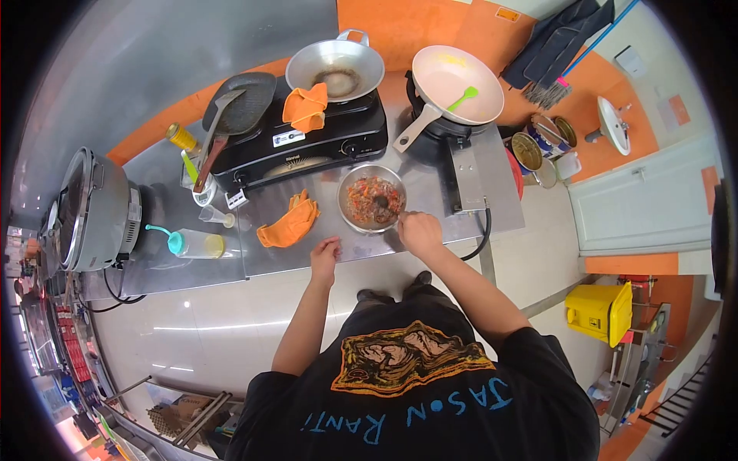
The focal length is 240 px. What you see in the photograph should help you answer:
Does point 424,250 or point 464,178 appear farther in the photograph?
point 464,178

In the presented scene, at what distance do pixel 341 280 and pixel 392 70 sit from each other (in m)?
1.239

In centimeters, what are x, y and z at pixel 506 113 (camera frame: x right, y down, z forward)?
(106.9, -97.1, 143.0)

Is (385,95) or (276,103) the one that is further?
(385,95)

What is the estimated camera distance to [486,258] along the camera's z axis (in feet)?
5.379

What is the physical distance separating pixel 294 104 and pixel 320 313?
504 millimetres

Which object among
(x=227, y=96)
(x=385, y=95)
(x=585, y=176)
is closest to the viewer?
(x=227, y=96)

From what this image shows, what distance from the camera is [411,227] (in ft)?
1.612

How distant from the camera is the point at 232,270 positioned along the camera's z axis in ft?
2.277

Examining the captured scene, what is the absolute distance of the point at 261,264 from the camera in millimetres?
704

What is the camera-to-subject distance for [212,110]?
0.551 meters

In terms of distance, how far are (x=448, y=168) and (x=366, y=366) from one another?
27.64 inches

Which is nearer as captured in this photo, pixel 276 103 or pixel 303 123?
pixel 303 123

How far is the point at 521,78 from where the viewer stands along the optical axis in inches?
30.01

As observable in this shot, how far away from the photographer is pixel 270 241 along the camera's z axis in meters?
0.695

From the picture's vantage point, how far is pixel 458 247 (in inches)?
69.76

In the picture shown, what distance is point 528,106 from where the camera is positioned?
122.0 centimetres

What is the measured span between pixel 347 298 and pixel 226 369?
143.8 cm

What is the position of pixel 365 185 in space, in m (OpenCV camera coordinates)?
(-0.010, -0.160, 0.704)

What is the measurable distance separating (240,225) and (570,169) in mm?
2585

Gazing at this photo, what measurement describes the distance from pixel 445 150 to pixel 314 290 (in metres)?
0.645

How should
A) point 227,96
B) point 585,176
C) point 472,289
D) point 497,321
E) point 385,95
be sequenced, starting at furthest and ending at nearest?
point 585,176 > point 385,95 > point 227,96 > point 472,289 > point 497,321

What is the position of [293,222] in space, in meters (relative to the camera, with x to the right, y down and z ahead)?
(-0.225, -0.049, 0.687)
